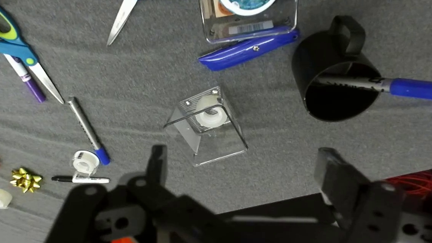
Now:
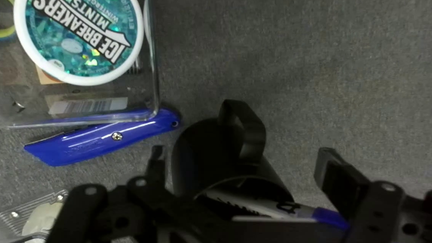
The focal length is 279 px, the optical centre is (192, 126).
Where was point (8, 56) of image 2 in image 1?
[193, 1]
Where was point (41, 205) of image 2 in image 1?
[203, 97]
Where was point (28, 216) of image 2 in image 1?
[196, 104]
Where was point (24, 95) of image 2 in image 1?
[199, 25]
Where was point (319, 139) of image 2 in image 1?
[412, 40]
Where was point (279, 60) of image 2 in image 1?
out of view
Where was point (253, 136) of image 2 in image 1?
[356, 38]
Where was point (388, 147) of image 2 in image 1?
out of view
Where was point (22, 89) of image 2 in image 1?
[198, 22]
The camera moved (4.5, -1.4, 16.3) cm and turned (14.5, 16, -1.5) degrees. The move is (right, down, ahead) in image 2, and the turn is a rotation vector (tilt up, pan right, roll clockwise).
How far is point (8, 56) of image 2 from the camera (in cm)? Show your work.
In image 1: (193, 1)
Lens distortion: small
Without the rotation = (193, 1) rotated by (-14.5, -16, 1.5) degrees = (118, 75)
Shift in x = 118 − 8 = 110 px
Pixels from centre = 118 − 192 = -74 px
Depth = (focal length × move right − pixels from centre × move ahead) / shift = (279 × 4.5 − (-74) × 16.3) / 110 = (1255.5 − (-1206.2)) / 110 = 2461.7 / 110 = 22.4 cm
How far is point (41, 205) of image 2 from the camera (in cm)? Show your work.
In image 1: (203, 97)
Lens distortion: small
Without the rotation = (203, 97) rotated by (-14.5, -16, 1.5) degrees = (123, 168)
Shift in x = 123 − 41 = 82 px
Pixels from centre = 123 − 192 = -69 px
Depth = (focal length × move right − pixels from centre × move ahead) / shift = (279 × 4.5 − (-69) × 16.3) / 82 = (1255.5 − (-1124.7)) / 82 = 2380.2 / 82 = 29.0 cm
